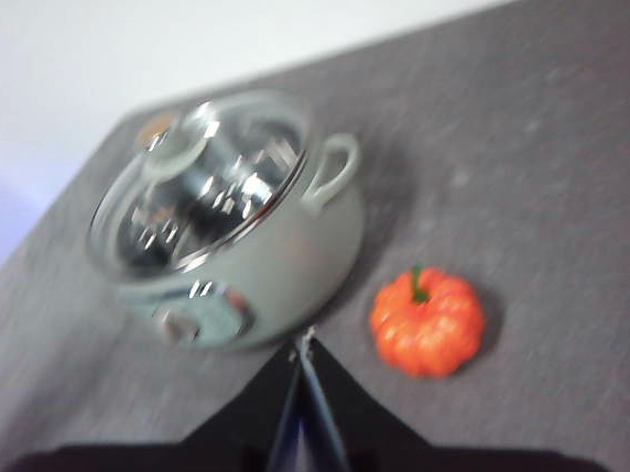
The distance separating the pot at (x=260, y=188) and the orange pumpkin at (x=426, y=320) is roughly 27.3 cm.
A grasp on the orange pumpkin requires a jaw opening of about 8.0 cm.
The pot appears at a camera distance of 55.6 cm.
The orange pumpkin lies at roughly 35.1 cm from the camera.
